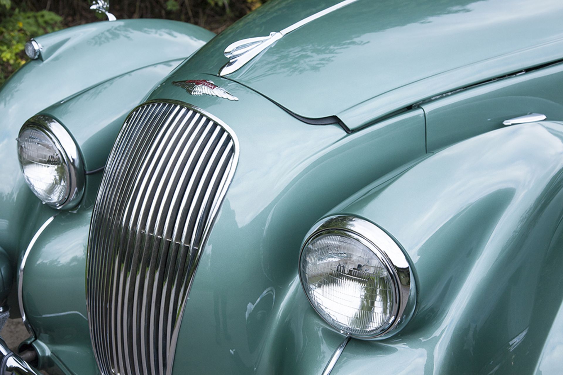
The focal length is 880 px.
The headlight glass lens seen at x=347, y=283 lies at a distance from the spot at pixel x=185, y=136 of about 0.41m.
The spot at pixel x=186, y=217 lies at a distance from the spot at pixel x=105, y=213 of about 0.24m.
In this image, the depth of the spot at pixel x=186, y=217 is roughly 1.51m.
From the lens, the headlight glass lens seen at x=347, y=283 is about 1.36m away.
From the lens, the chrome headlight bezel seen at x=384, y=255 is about 1.31m away.
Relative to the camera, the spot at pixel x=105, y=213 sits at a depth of 1.67m.
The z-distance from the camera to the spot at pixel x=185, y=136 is 1.56m.
